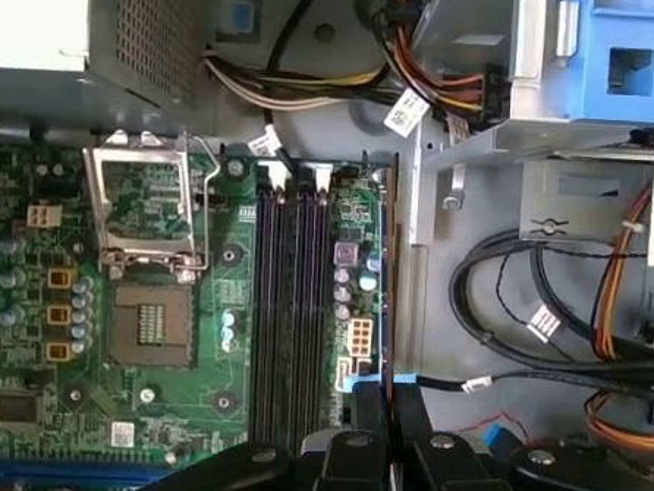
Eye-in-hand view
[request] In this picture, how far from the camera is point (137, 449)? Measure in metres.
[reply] 0.301 m.
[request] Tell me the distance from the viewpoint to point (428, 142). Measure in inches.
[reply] 11.5 in.
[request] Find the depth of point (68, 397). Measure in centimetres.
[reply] 29.9 cm.
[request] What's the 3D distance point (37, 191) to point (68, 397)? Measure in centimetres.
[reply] 10.6 cm.
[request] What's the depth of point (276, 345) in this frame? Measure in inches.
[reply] 11.4 in.
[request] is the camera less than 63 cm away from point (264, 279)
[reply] Yes.
